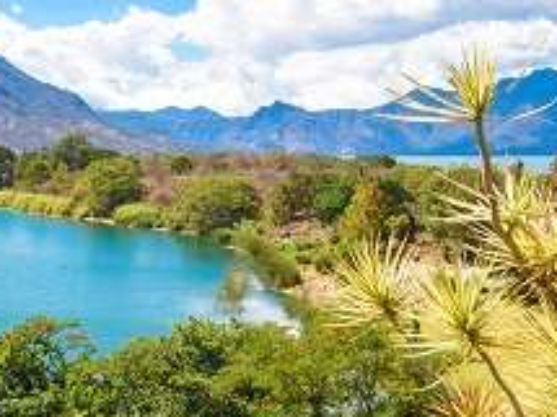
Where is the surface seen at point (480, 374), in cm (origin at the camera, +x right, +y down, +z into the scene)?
(104, 90, 492)

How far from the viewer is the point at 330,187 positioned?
225 ft

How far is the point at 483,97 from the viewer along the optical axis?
353 centimetres

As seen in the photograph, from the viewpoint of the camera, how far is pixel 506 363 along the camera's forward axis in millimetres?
4366

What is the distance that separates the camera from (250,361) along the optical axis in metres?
21.1

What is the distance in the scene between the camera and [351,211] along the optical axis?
5912cm

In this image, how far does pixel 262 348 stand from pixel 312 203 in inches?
2032

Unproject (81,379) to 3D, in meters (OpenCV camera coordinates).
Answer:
(-4.70, 4.09, 20.48)

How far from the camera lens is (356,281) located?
4056mm

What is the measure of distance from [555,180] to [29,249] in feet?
197

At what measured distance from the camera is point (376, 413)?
2048cm

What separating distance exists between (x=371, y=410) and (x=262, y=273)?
34.5 meters

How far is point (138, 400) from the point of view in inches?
820

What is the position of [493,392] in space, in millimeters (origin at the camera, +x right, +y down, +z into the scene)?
(1102, 990, 4918)

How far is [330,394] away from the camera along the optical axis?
66.3 feet
